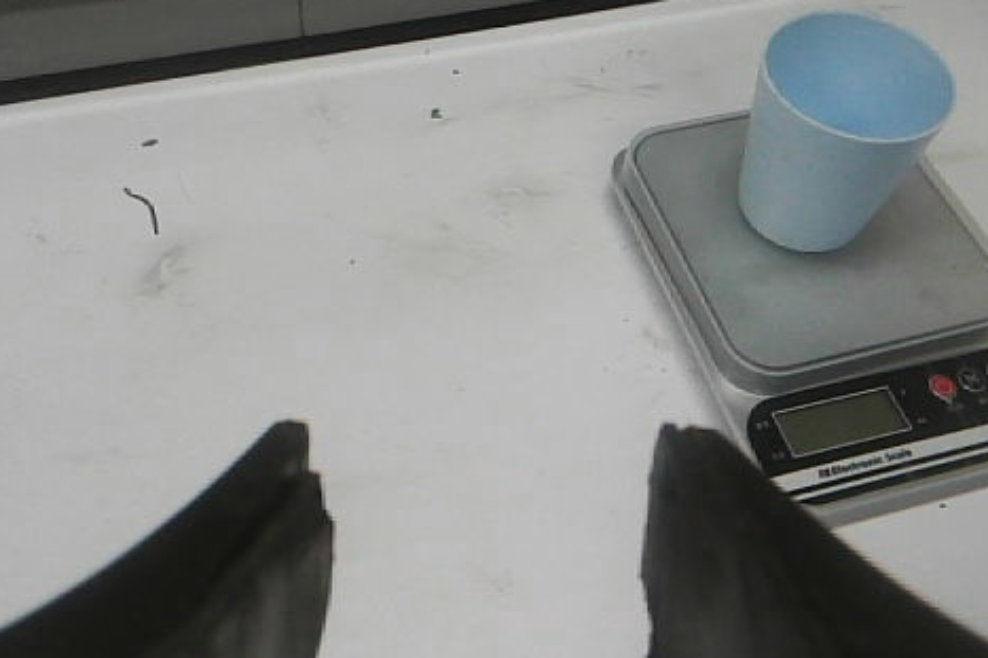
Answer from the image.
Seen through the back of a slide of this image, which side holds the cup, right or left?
Left.
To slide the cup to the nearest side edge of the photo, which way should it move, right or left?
Right.
